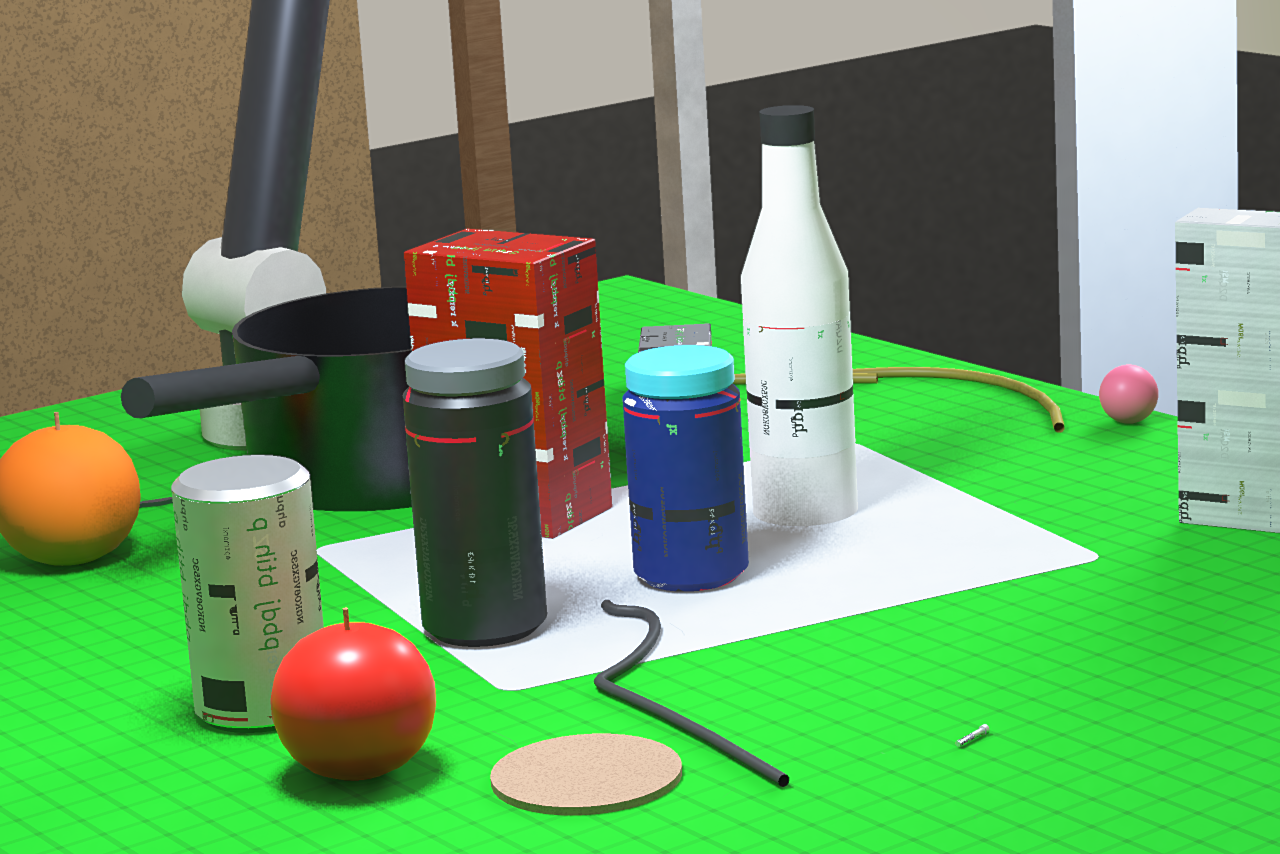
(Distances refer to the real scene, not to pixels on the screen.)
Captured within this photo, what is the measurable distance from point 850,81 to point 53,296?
4.176m

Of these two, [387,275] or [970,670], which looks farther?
[387,275]

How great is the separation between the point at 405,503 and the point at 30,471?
226 mm

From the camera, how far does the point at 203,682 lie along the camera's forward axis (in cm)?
151.7

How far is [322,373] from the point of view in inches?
72.06

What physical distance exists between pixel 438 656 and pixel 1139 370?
1.758 feet

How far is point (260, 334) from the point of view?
1944 millimetres

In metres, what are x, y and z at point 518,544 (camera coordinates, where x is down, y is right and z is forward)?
(0.060, -0.062, 1.601)

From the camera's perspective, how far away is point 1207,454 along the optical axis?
5.646ft

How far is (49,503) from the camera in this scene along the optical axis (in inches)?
68.68

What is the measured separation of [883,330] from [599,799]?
374.9 cm

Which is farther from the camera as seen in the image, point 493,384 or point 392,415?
point 392,415

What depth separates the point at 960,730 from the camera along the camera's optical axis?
4.812 ft

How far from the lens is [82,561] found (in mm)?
1774

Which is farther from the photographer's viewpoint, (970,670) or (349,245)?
(349,245)

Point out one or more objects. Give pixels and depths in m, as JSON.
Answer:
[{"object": "coaster", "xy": [586, 774], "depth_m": 1.431}, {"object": "ball", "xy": [1128, 394], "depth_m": 1.913}]

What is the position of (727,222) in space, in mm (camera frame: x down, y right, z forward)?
(-386, 165, 5967)

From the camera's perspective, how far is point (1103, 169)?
3238mm
